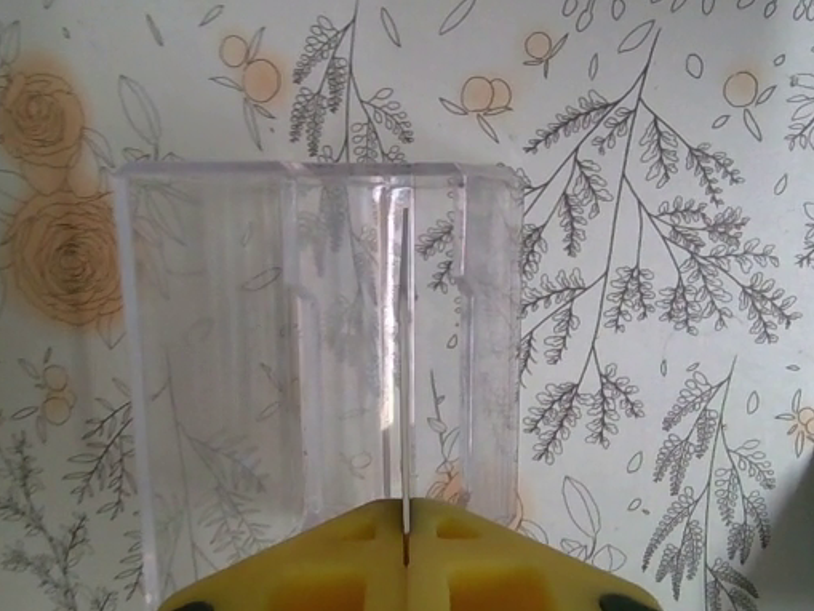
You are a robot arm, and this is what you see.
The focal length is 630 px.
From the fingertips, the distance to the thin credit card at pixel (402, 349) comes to 0.085 m.
